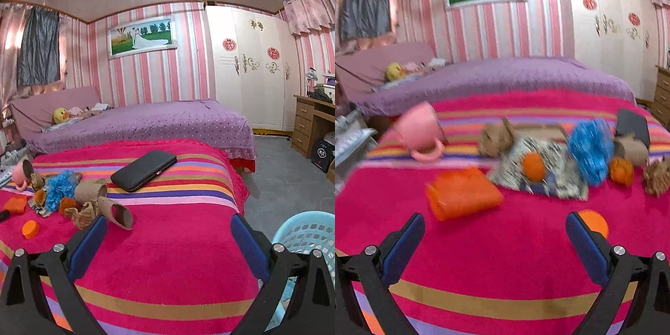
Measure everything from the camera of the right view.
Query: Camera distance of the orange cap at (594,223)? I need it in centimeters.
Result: 14.2 cm
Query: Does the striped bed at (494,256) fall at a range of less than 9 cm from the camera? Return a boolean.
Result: false
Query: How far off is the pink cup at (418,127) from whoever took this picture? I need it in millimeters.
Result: 239 mm
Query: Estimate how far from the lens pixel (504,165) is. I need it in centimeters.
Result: 22.6 cm
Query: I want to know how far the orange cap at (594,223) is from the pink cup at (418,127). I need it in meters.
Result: 0.263 m
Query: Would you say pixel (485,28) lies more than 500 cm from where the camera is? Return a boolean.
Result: false
